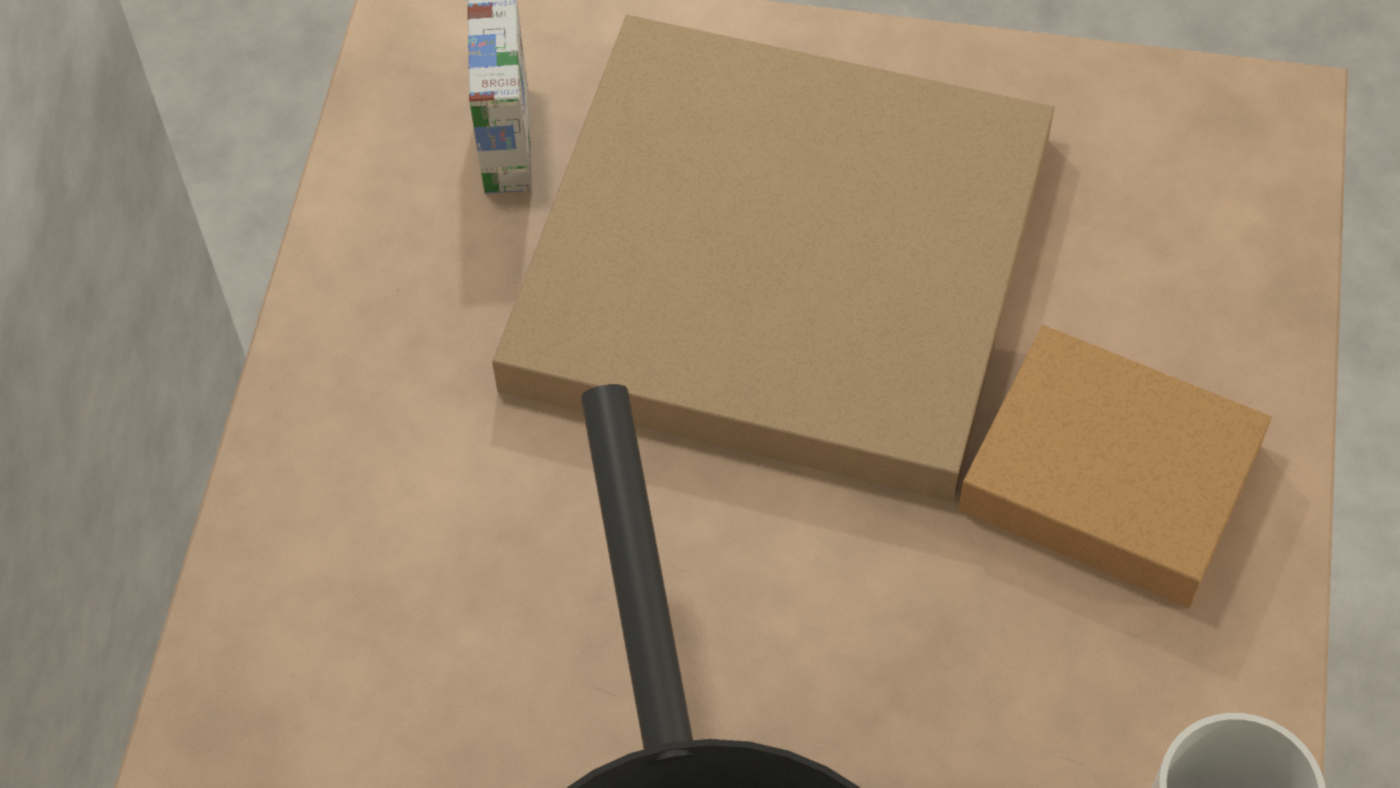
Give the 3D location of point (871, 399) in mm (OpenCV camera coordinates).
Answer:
(87, 3, 1191)

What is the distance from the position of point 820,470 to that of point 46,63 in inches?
20.94

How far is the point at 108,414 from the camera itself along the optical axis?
1565mm

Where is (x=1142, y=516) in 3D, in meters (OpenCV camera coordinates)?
(0.217, 0.060, 1.155)

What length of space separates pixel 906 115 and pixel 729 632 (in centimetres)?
31.0

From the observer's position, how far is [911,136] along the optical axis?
1.273 metres

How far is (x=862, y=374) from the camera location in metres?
1.198

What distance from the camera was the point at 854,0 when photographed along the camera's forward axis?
231.2 cm

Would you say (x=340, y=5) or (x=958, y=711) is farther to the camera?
(x=340, y=5)

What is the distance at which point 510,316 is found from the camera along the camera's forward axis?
121.9 centimetres

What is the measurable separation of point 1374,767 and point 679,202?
94.4cm

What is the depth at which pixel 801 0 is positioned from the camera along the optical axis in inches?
91.05

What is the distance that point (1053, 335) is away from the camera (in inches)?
47.57

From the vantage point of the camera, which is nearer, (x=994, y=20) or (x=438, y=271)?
(x=438, y=271)

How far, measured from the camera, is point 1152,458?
1.171 m

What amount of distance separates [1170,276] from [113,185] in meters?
0.683

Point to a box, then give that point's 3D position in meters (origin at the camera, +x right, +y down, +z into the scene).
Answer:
(1114, 465), at (0.206, 0.035, 1.169)

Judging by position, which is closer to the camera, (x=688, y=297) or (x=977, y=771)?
(x=977, y=771)
